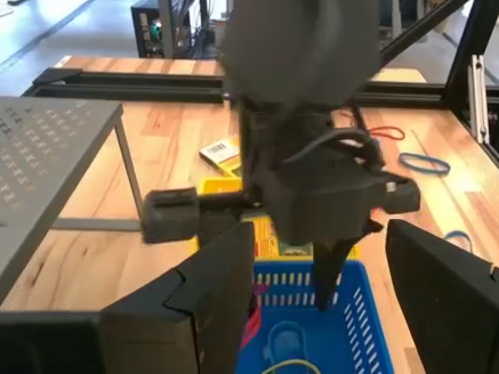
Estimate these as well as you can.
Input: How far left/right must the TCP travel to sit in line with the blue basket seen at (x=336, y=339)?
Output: 2.9 cm to the right
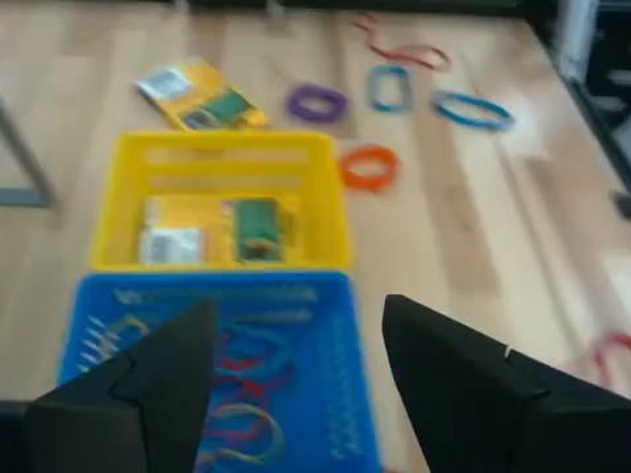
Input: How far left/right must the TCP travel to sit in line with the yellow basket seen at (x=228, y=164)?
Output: 4.1 cm to the left
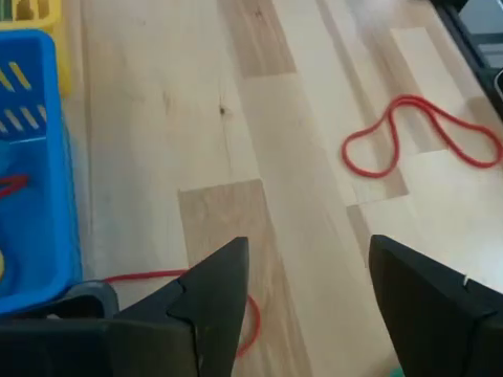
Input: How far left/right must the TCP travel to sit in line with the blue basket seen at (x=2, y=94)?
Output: 14.0 cm to the left
